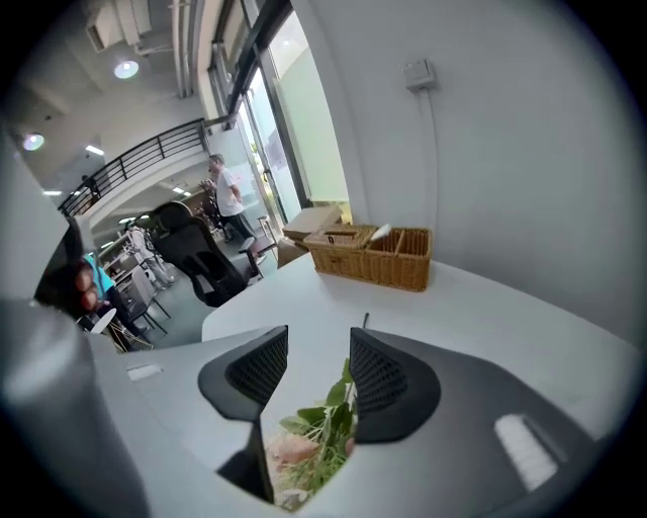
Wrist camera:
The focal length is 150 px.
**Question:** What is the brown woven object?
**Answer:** A wicker basket

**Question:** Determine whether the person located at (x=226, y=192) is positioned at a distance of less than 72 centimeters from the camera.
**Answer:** no

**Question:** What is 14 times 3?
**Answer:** 42

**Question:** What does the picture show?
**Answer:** A wide-angle view from a gripper over a white table in an office, with a wicker basket by the wall and people and chairs in the background.

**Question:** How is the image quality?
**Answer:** The scene is well lit but a bit soft, with fisheye distortion and dark corners.

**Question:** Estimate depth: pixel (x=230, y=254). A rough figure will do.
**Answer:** 310 centimeters

